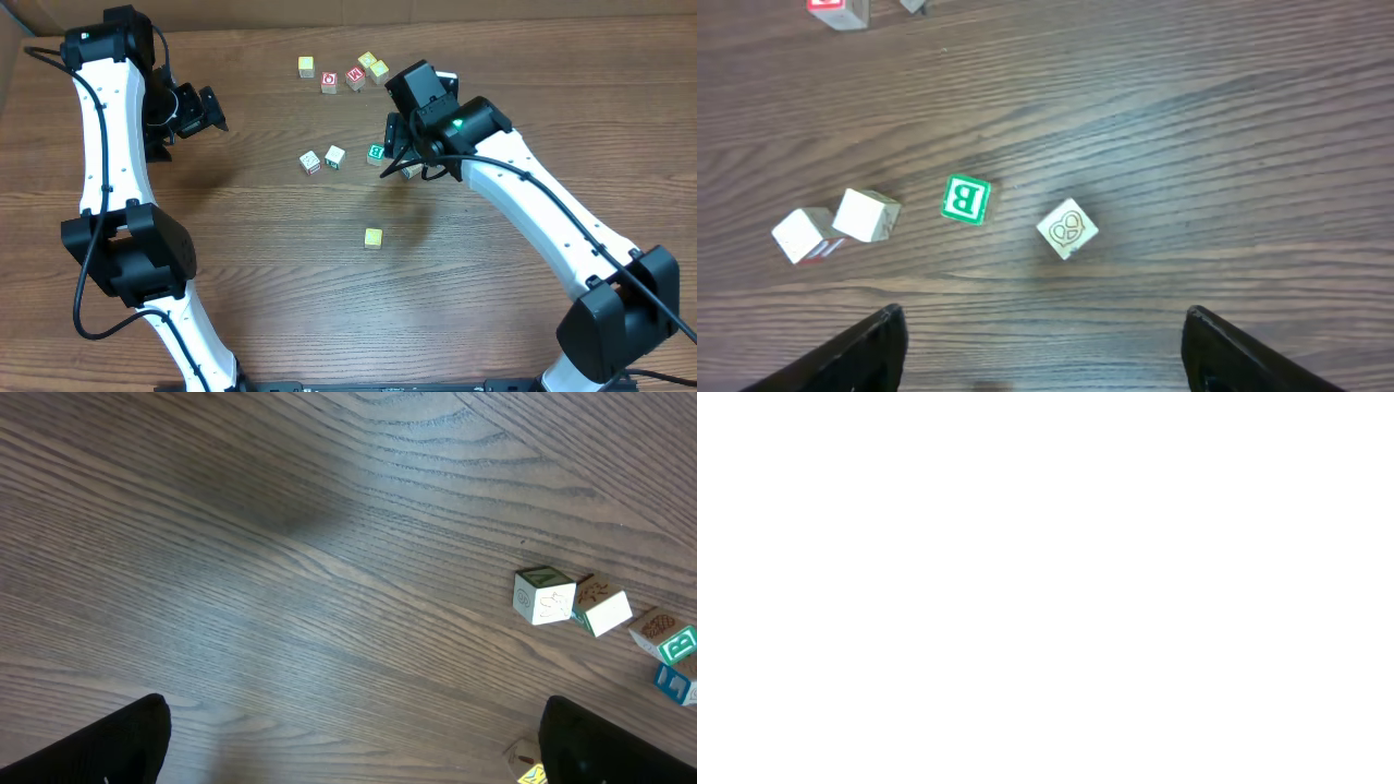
The real-world distance between point column 983, row 83 and the cream block at column 1067, row 228 is approximately 13.2 centimetres.
Looking at point column 720, row 304 and the cream block at column 1067, row 228, the camera sits closer to the cream block at column 1067, row 228.
The distance between the lens and point column 1118, row 371 is 25.0 centimetres.
